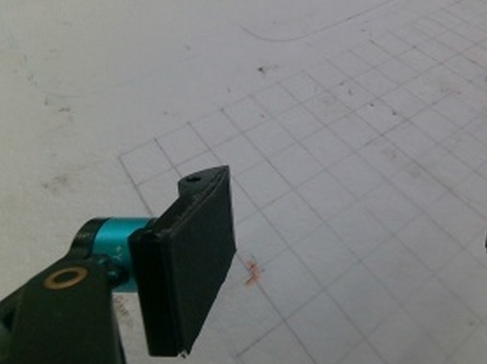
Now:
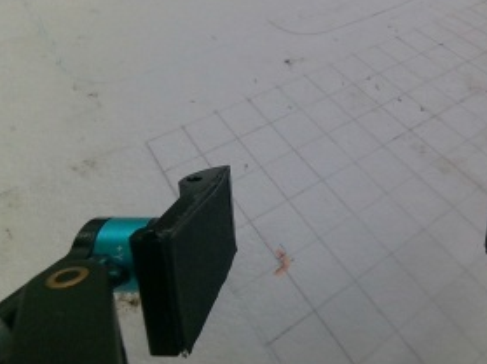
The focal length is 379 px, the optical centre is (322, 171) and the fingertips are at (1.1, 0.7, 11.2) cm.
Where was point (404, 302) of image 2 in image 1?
[373, 308]
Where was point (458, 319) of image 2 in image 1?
[425, 323]
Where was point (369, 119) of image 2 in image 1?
[341, 125]
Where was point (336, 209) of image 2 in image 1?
[307, 218]
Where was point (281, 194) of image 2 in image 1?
[253, 204]
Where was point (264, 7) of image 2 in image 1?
[238, 14]
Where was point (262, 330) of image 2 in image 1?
[232, 341]
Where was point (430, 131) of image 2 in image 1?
[402, 136]
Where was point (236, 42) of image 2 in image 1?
[210, 51]
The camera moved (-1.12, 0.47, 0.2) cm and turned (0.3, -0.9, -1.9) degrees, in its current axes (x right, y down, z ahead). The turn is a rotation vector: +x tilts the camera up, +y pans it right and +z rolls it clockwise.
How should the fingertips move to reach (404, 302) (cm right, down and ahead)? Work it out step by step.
Same point in image 1: (373, 308)
Lens distortion: small
Without the rotation = (373, 308) rotated by (-0.3, 0.9, 1.9) degrees = (375, 312)
Parallax in x = 375 - 404 = -29 px
Pixels from centre = 375 - 322 = 53 px
Depth = (focal length * move right - pixels from centre * move ahead) / parallax = (379 * (-1.12) - 53 * 0.2) / (-29) = (-424.48 - 10.6) / (-29) = -435.08 / (-29) = 15.0 cm
Right of the camera = (x - centre x) * depth / focal length = (404 - 322) * 15.0 / 379 = 3.2 cm
Down from the camera = (y - centre y) * depth / focal length = (302 - 171) * 15.0 / 379 = 5.2 cm
From the fingertips = (right, down, depth) - fingertips = (3.2, 5.2, 15.0) - (1.1, 0.7, 11.2) = (2.1, 4.5, 3.8) cm
Would the fingertips close on that exact spot? no
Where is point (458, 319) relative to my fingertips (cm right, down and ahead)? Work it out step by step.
Same point in image 1: (425, 323)
Lens distortion: small
Without the rotation = (425, 323) rotated by (-0.3, 0.9, 1.9) degrees = (426, 329)
Parallax in x = 426 - 458 = -32 px
Pixels from centre = 426 - 322 = 104 px
Depth = (focal length * move right - pixels from centre * move ahead) / parallax = (379 * (-1.12) - 104 * 0.2) / (-32) = (-424.48 - 20.8) / (-32) = -445.28 / (-32) = 13.9 cm
Right of the camera = (x - centre x) * depth / focal length = (458 - 322) * 13.9 / 379 = 5.0 cm
Down from the camera = (y - centre y) * depth / focal length = (319 - 171) * 13.9 / 379 = 5.4 cm
From the fingertips = (right, down, depth) - fingertips = (5.0, 5.4, 13.9) - (1.1, 0.7, 11.2) = (3.9, 4.7, 2.7) cm
Would the fingertips close on that exact spot? no
